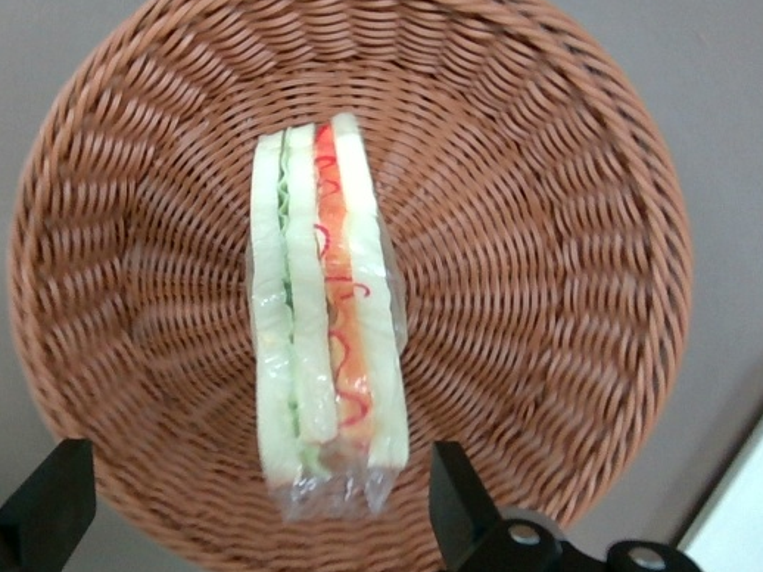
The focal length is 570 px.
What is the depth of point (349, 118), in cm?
24.5
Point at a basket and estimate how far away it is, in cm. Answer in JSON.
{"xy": [526, 201], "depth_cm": 27.3}
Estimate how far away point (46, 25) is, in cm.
28.3
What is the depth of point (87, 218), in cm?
26.7
